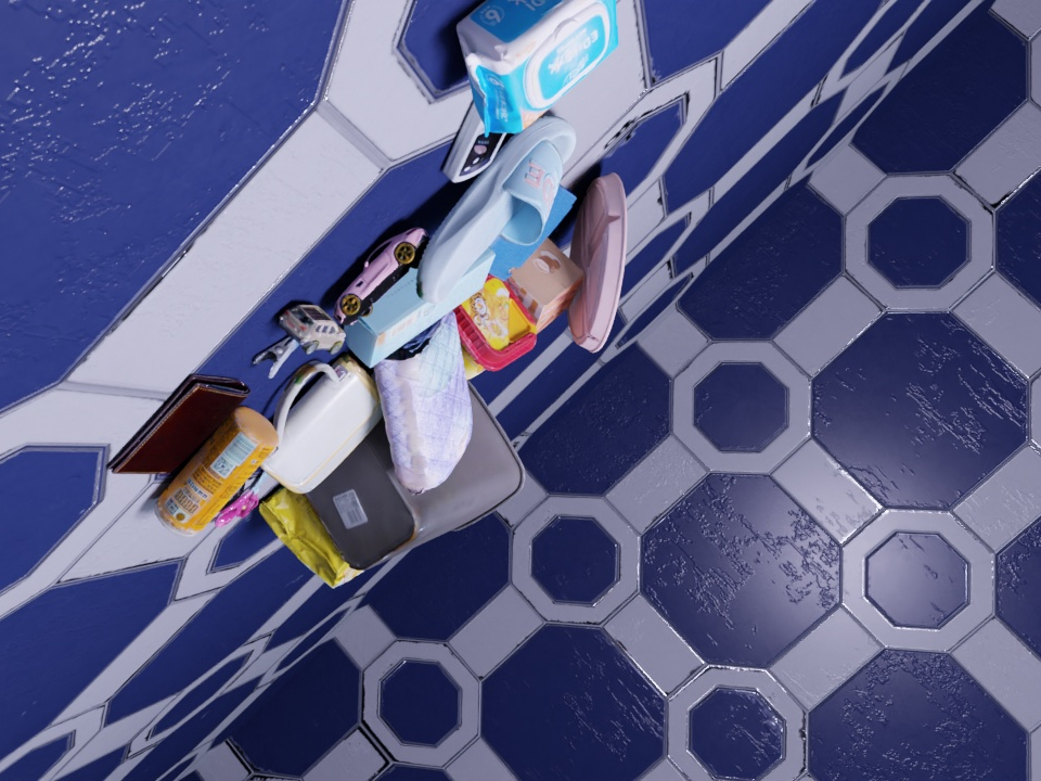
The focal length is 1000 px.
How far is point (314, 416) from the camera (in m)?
1.095
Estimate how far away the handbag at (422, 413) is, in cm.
117.1
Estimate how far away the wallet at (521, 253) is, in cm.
115.8
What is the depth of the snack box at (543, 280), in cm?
128.7
